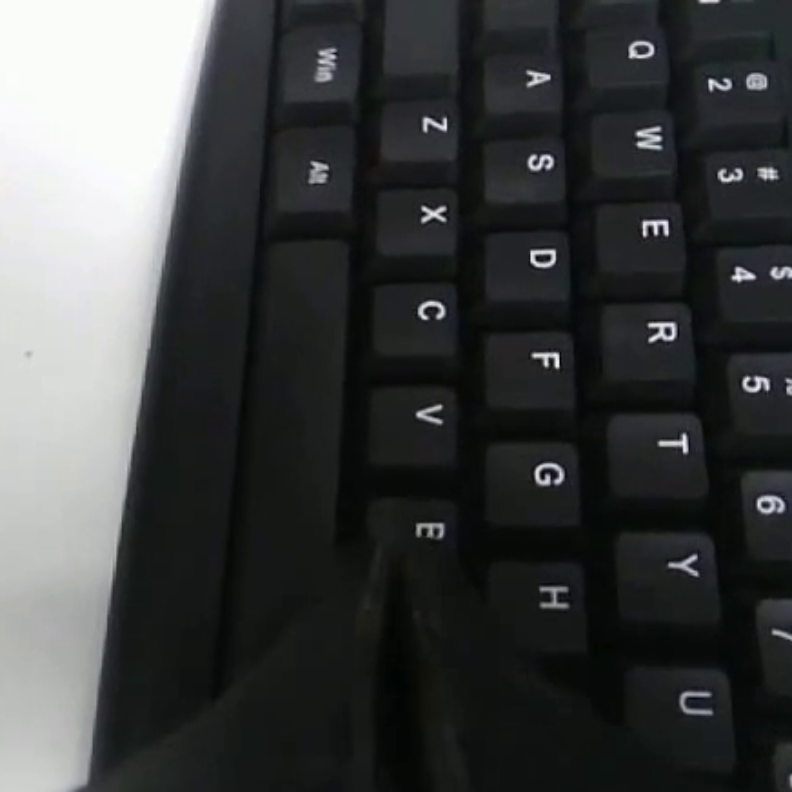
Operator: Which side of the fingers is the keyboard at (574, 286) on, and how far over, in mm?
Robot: Right: 32mm.
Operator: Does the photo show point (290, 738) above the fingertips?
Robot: No.
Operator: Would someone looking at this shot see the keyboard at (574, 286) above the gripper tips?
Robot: Yes.
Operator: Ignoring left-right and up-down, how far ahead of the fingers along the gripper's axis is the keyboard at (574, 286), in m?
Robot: 0.050m.
